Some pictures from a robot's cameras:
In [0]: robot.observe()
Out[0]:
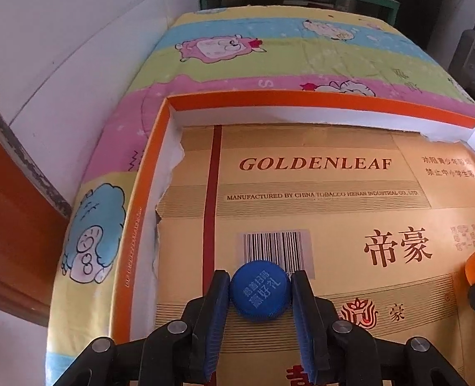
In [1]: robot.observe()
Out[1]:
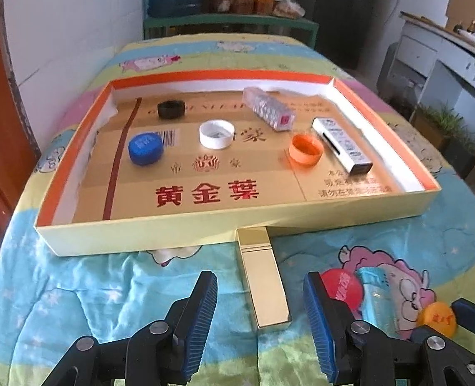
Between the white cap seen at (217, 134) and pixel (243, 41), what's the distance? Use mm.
473 millimetres
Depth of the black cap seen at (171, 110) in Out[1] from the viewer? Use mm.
253 millimetres
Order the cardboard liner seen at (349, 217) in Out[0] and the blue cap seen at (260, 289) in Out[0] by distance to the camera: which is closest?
The blue cap
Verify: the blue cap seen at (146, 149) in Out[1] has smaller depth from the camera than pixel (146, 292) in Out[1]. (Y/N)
N
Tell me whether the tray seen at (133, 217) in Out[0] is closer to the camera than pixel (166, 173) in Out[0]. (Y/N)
Y
